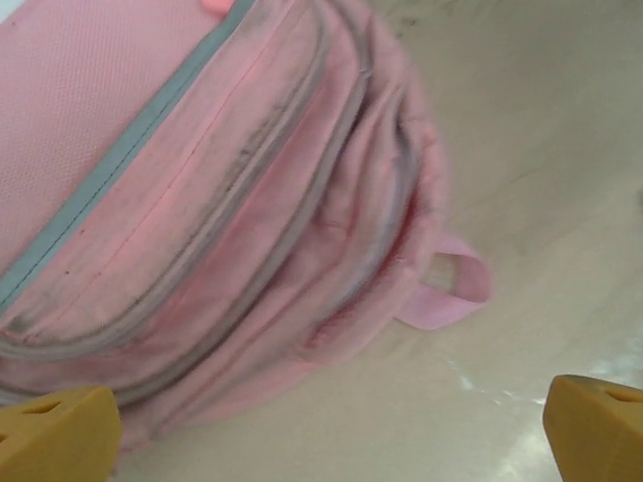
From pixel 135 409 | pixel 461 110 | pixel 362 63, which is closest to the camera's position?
pixel 135 409

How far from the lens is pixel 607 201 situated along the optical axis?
28.7 cm

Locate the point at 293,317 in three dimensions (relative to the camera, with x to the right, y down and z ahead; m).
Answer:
(-0.012, 0.032, 0.186)

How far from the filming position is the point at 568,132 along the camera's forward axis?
302 mm

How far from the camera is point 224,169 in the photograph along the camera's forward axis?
0.619ft

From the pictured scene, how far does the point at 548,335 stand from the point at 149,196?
0.228 m

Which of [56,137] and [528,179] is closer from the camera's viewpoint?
[56,137]

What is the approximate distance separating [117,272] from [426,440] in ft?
0.576

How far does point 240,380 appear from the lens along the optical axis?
0.187 metres

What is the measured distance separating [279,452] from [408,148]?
0.543 ft

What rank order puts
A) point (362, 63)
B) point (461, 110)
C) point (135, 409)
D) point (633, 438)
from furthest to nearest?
1. point (461, 110)
2. point (362, 63)
3. point (135, 409)
4. point (633, 438)

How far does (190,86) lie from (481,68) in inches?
8.46

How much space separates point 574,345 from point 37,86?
309mm

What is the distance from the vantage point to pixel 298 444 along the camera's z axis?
228mm

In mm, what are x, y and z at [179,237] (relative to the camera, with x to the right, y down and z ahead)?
(-58, -2, 181)

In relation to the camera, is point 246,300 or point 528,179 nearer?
point 246,300

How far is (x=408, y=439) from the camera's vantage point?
0.762 feet

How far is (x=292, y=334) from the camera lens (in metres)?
0.186

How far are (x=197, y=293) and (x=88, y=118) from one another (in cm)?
9.1

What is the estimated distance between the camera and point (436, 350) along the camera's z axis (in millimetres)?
248

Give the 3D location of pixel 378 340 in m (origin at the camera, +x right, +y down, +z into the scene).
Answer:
(0.032, 0.056, 0.248)

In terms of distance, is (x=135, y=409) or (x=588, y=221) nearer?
(x=135, y=409)

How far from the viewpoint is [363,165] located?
202 millimetres
